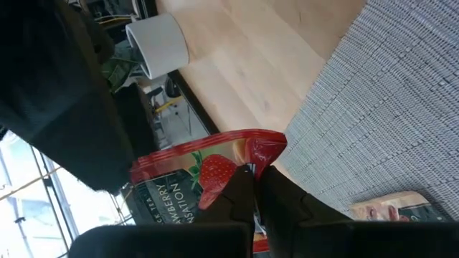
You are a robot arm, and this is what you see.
Question: Does the white cylindrical pot fit in 5.1 cm of space side to side?
Answer: no

Question: depth of the white cylindrical pot
Round it.
Answer: approx. 36 cm

Question: Please tell me the depth of the red strawberry tea sachet at (x=181, y=175) as seen from the camera. Round it.
Answer: approx. 11 cm

